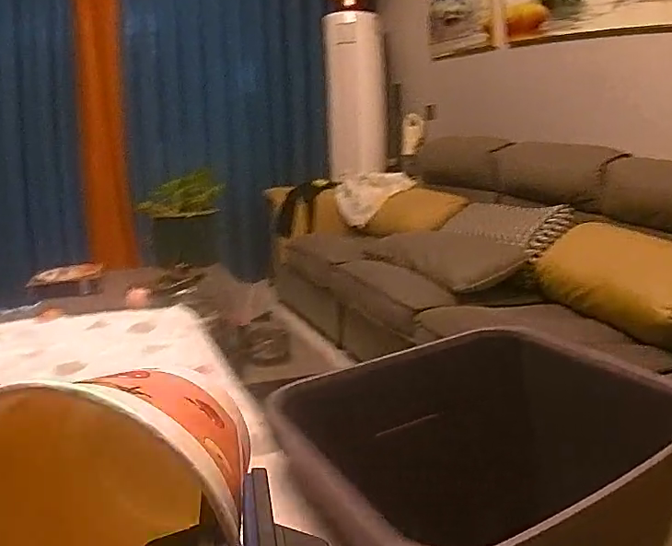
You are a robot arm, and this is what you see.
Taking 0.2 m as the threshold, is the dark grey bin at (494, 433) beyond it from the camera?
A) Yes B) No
A) Yes
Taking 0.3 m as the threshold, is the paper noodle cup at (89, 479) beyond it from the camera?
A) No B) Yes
A) No
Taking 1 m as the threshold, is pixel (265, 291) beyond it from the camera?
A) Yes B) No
A) Yes
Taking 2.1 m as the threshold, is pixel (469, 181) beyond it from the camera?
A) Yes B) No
A) Yes
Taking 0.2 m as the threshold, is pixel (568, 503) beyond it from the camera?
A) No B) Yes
B) Yes
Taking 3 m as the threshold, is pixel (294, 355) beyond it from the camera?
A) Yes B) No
B) No
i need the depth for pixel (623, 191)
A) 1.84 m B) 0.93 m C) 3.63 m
A) 1.84 m
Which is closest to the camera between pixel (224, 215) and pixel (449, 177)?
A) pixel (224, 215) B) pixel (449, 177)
B) pixel (449, 177)
